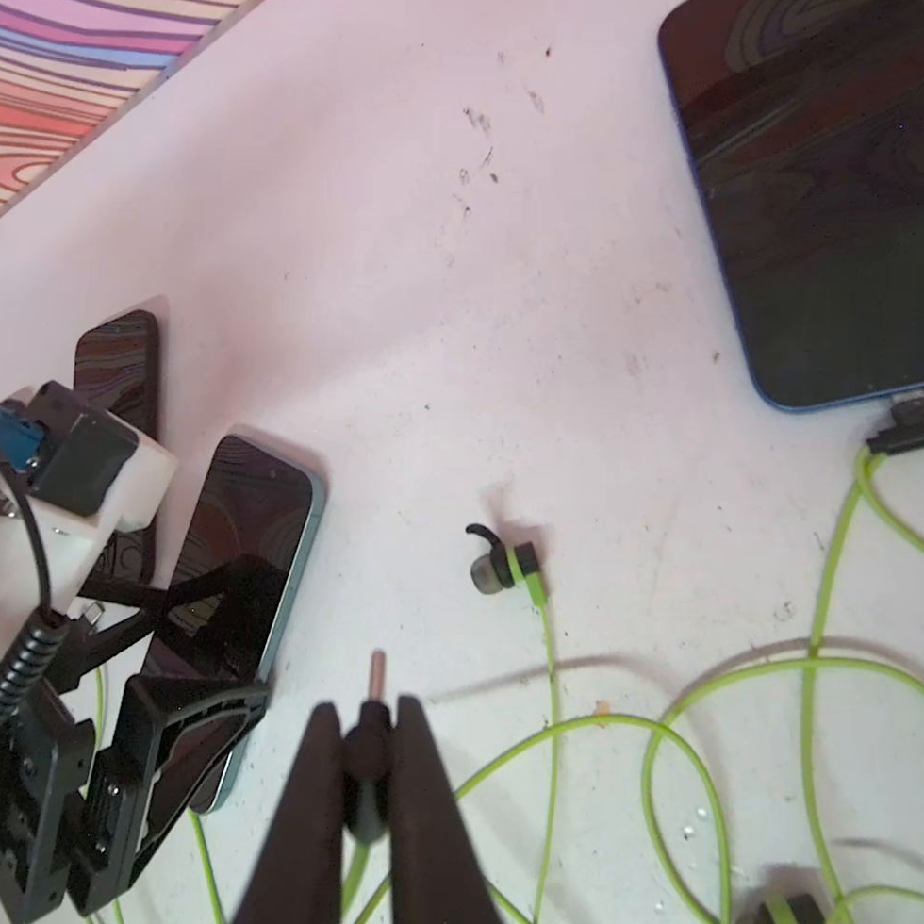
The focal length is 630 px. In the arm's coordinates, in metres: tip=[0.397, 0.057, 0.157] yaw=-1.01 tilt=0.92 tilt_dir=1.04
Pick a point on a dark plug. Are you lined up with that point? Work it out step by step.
Dark plug: pixel (367, 754)
Spot straight below the gripper: (376, 735)
Gap right in the image ~ 0.007 m
Gap up in the image ~ 0.000 m
Image right, in the arm's axes = (cos(yaw), sin(yaw)) = (cos(-1.01), sin(-1.01)) = (0.532, -0.847)
Image up, in the arm's axes = (-sin(yaw), cos(yaw)) = (0.847, 0.532)
Move = gap right * image right + gap up * image up = 0.007 * (0.532, -0.847) + 0.000 * (0.847, 0.532) = (0.004, -0.006) m
Goal = tip + move = (0.397, 0.057) + (0.004, -0.006) = (0.401, 0.051) m
Length of the move = sqrt(0.004**2 + (-0.006)**2) = 0.007 m
Lined up (within 0.02 m)? 0.007 < 0.02, so yes
